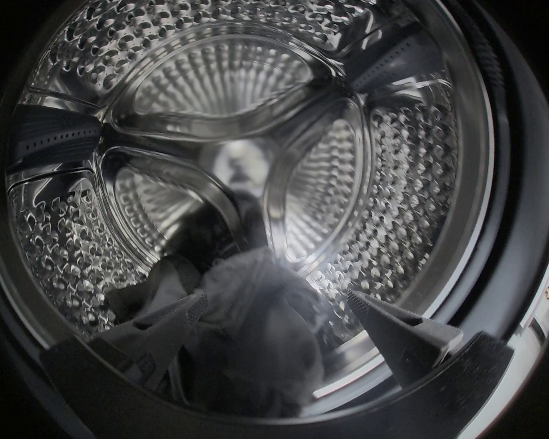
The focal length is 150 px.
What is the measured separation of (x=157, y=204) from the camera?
20.6 centimetres

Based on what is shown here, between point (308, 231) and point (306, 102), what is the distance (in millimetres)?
213

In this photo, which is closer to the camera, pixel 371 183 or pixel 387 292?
pixel 387 292

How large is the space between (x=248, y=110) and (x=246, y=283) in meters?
0.212

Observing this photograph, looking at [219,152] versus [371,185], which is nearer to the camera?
[219,152]

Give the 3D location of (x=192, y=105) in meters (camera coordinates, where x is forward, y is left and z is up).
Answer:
(0.155, 0.111, 0.155)

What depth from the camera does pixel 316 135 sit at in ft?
0.657

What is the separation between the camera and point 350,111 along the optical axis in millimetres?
197

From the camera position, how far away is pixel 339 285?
0.237 m

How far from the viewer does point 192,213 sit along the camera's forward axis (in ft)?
0.721

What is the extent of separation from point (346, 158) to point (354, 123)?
0.212ft

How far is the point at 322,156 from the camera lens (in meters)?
0.225

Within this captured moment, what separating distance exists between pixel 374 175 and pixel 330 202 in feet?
0.313

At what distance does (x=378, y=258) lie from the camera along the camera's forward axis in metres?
0.201

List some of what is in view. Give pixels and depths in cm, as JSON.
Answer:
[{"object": "drum", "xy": [229, 114], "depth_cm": 16.8}]

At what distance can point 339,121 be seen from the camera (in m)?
0.204

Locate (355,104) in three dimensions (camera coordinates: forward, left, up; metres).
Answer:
(0.193, -0.139, 0.195)

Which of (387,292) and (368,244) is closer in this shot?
(387,292)
